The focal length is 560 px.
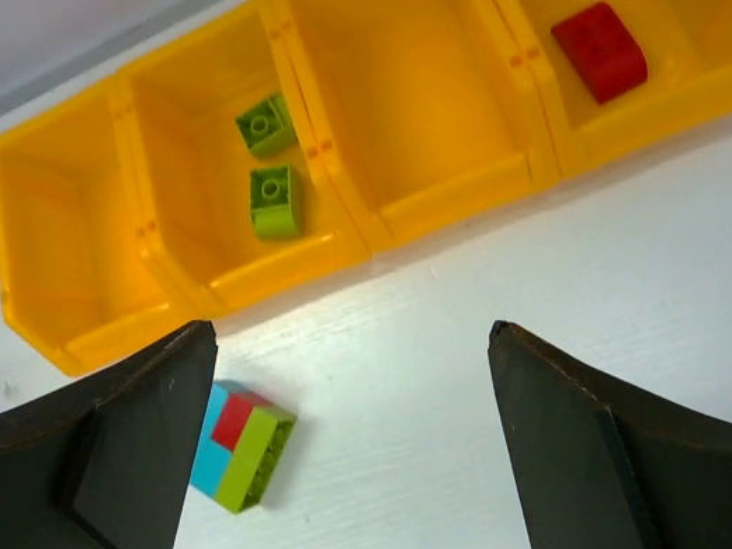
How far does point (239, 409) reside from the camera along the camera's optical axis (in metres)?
0.349

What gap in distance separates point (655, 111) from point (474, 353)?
171mm

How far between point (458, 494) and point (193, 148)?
1.000 feet

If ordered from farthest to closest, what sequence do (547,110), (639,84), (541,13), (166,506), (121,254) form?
(121,254), (541,13), (639,84), (547,110), (166,506)

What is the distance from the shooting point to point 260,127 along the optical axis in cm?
39.6

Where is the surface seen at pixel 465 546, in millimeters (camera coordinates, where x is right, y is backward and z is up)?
(58, -329, -159)

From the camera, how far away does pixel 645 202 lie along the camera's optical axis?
0.334m

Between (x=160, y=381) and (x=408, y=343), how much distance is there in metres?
0.259

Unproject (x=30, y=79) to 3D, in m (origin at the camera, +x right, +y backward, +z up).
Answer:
(-0.322, -0.511, 0.187)

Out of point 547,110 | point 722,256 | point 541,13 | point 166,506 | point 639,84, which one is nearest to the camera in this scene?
point 166,506

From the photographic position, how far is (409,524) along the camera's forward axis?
34.0 centimetres

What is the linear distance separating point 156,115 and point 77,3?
0.566 feet

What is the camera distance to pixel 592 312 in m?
0.332

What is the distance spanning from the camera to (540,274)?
344 millimetres

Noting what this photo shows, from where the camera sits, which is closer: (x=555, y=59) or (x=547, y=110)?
(x=547, y=110)

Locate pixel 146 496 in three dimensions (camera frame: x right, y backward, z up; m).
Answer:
(-0.041, -0.103, -0.042)

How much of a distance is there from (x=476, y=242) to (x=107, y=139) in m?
0.285

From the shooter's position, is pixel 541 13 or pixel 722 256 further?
pixel 541 13

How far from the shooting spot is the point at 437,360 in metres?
0.352

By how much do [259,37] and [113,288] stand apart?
220 mm

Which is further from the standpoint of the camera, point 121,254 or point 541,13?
point 121,254

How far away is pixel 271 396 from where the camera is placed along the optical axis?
37.8 cm

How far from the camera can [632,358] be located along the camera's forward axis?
0.321m
